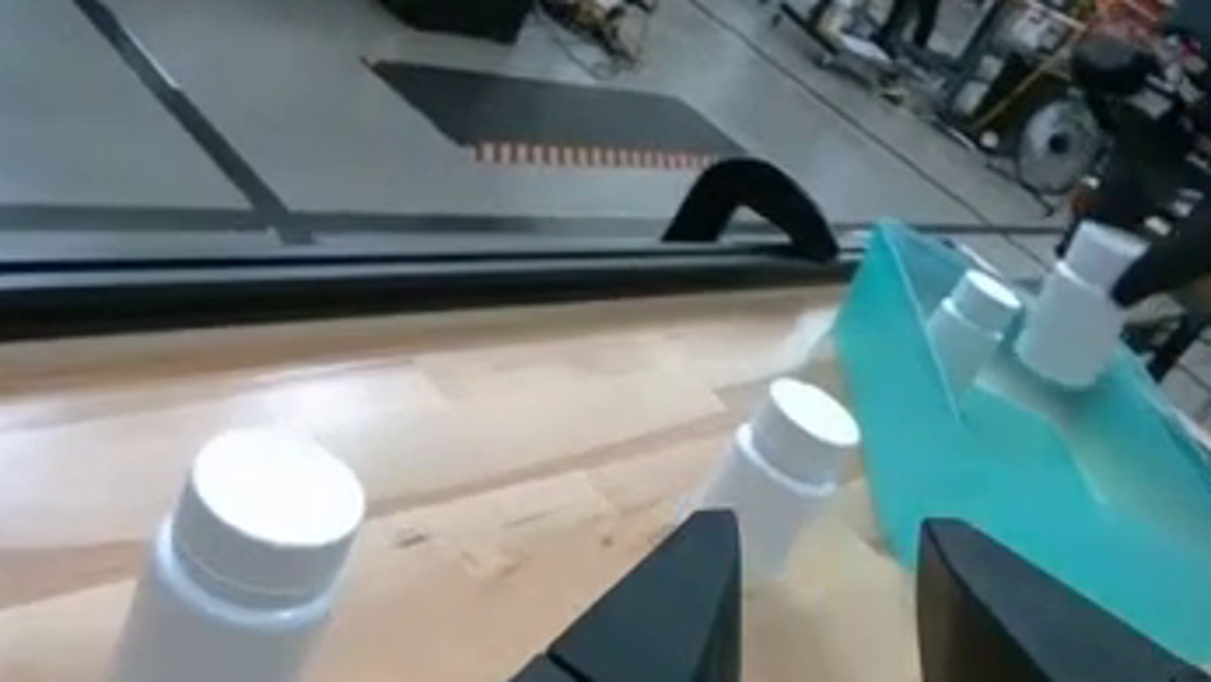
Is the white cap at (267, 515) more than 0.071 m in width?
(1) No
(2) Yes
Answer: (1)
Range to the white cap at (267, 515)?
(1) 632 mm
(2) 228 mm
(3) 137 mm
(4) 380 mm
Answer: (2)
